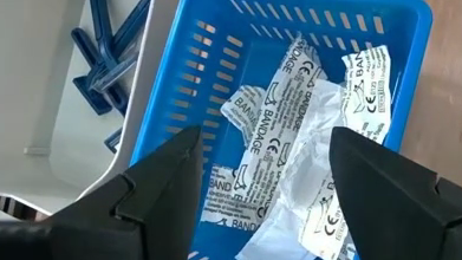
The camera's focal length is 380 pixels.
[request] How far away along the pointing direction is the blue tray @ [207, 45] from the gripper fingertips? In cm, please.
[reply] 10.1 cm
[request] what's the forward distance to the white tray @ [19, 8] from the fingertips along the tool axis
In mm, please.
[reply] 178 mm
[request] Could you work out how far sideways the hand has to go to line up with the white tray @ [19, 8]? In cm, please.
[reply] 16.5 cm to the left
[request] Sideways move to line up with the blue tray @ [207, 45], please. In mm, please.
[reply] 25 mm to the left
